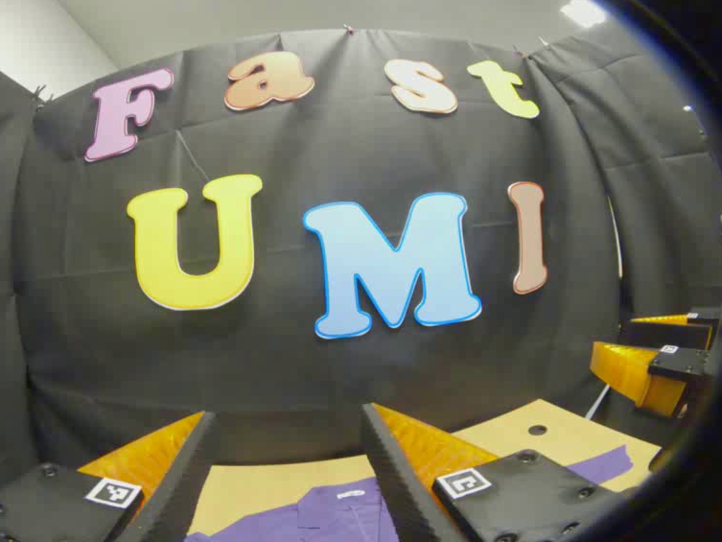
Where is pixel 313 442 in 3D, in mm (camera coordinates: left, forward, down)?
(91, 646, 489)

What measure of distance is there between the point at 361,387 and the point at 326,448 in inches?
8.48

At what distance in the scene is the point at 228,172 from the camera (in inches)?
26.93

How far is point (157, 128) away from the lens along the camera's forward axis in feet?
2.177

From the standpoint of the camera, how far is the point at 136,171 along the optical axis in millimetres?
637

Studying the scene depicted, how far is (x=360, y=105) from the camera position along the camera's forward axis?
73.2 centimetres

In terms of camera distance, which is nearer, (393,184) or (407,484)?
(407,484)

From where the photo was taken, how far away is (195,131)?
0.689 meters

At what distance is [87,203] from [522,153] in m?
1.369

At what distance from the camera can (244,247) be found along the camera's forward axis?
65.4 cm

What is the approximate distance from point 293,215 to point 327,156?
194mm

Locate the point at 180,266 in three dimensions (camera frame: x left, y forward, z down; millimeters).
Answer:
(425, 631, -13)

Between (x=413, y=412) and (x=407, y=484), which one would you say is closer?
(x=407, y=484)

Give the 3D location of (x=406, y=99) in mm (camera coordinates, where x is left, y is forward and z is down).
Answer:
(-167, 755, -558)

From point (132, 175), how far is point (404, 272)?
0.793m

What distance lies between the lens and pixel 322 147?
704 mm

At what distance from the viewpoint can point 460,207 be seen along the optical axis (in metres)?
0.754

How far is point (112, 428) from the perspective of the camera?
20.89 inches

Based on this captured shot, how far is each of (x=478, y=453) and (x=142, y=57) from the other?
7.440ft

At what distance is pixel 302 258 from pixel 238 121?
493 millimetres

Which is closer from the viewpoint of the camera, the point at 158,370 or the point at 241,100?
the point at 158,370
